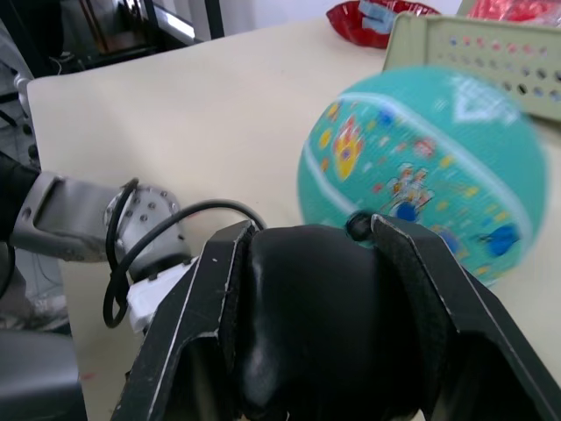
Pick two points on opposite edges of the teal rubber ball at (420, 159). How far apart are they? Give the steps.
True size ≈ 15.5 cm
Edges: (316, 124), (545, 202)
Apparent size = sqrt((545 - 316)^2 + (202 - 124)^2) = 242 px
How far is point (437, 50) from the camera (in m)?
0.491
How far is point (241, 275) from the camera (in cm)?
7.4
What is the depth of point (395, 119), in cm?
20.0
